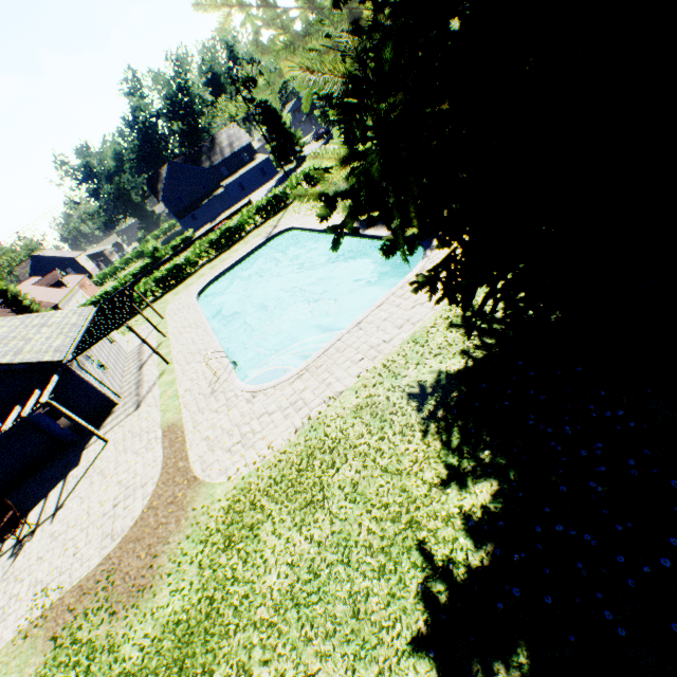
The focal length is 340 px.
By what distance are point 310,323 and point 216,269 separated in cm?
1558

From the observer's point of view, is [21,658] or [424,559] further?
[21,658]

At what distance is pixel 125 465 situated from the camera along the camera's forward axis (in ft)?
42.4

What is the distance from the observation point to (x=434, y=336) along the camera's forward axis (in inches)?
387

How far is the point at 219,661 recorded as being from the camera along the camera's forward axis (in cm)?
617

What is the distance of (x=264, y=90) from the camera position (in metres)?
5.35

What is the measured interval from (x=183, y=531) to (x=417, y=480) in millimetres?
6499

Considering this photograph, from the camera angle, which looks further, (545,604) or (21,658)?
(21,658)

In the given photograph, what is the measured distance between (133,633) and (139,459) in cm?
639

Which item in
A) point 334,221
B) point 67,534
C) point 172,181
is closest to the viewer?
point 67,534

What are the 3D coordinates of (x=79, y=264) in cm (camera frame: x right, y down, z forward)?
(-5444, -1547, 7125)

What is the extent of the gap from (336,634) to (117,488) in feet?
33.2

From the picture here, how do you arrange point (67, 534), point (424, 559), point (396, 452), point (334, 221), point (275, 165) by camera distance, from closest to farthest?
point (424, 559) < point (396, 452) < point (67, 534) < point (334, 221) < point (275, 165)

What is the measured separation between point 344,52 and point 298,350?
13175mm

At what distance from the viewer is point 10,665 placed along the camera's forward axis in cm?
852

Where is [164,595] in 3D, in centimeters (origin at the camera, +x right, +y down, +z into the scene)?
(-403, 594, 784)

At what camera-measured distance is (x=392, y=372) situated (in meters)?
9.55

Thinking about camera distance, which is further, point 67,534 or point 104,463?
point 104,463

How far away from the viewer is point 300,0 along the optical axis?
500cm

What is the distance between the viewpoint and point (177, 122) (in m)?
67.0

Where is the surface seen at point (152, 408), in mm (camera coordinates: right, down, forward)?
(-8488, 3216, 15477)

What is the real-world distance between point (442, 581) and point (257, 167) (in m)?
69.8

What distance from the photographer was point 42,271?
68750mm
